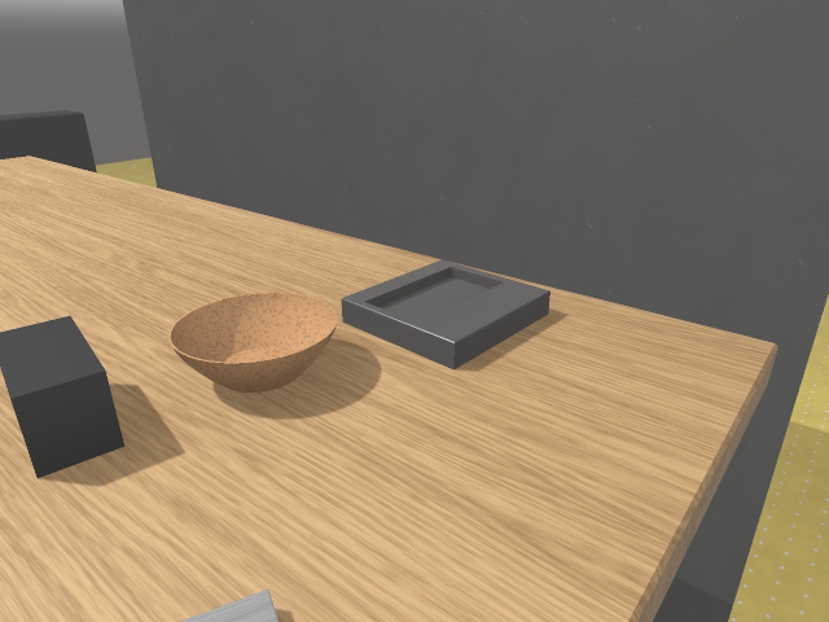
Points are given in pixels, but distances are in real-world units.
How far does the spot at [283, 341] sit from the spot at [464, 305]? Approx. 4.3 inches.
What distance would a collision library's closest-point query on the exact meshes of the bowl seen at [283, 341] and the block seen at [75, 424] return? Approx. 1.3 inches.
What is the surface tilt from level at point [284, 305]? Approx. 62 deg.
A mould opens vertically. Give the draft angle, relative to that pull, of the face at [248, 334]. Approx. 41 deg.
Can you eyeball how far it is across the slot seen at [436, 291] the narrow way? Approx. 1.8 inches.
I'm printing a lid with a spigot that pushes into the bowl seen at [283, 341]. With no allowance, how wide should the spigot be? Approx. 3.3 inches.
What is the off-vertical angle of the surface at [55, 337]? Approx. 90 deg.
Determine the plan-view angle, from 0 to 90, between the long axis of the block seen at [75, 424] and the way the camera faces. Approx. 38 deg.
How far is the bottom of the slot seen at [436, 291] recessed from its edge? Approx. 0.3 inches.
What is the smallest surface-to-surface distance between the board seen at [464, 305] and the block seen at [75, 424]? Approx. 5.7 inches.
